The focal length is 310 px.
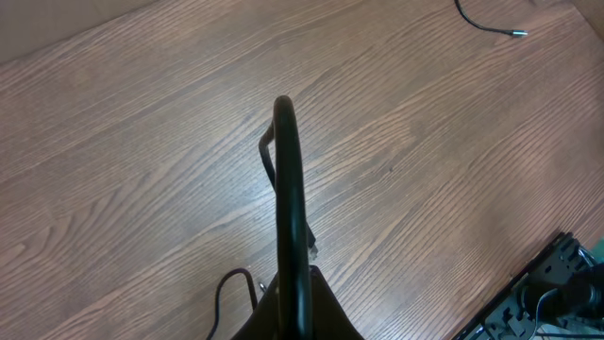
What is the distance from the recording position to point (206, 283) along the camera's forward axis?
44.8 cm

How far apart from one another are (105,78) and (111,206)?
204mm

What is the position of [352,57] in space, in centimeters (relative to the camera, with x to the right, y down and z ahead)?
(9.1, -21.0, 56.7)

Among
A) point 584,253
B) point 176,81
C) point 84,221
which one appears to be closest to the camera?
point 84,221

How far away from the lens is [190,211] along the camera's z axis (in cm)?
46.4

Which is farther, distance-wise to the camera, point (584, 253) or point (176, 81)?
point (584, 253)

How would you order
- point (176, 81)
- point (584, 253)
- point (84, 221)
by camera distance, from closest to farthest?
point (84, 221), point (176, 81), point (584, 253)

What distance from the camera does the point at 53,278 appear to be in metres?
0.416

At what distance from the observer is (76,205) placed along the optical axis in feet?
1.440

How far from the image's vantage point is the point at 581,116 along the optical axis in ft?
2.086

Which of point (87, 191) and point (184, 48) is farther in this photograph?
point (184, 48)

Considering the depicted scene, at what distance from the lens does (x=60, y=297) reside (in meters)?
0.413

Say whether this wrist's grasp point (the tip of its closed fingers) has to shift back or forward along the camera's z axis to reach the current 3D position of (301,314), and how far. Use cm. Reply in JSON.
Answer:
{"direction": "back", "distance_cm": 3.4}

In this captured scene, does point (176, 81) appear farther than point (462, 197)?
No

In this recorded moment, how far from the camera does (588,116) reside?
63.9cm

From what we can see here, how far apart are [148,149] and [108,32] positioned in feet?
0.696

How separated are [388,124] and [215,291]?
1.303ft

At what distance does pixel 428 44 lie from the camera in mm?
603

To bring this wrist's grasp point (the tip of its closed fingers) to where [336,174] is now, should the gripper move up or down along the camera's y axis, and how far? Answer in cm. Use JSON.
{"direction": "up", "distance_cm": 2.8}

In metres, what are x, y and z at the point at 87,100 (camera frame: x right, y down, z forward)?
(-0.335, -0.109, 0.471)

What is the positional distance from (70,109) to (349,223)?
1.542 feet

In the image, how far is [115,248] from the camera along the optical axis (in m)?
0.436

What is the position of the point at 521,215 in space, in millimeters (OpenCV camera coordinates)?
(404, 84, 563)

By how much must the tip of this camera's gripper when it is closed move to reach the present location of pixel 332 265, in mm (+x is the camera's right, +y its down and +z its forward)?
(47, 117, 389)

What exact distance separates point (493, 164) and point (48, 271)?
2.426ft

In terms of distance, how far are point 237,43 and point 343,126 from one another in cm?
23.3

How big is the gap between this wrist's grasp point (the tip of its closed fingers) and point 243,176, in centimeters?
40.5
